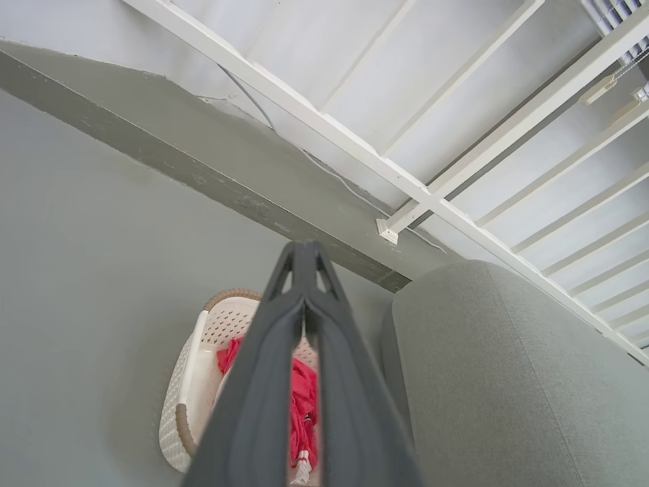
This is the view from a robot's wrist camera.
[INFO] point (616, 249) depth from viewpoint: 113 cm
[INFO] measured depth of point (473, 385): 52 cm
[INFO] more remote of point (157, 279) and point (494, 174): point (494, 174)
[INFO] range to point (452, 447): 49 cm
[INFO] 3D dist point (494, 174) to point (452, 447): 85 cm
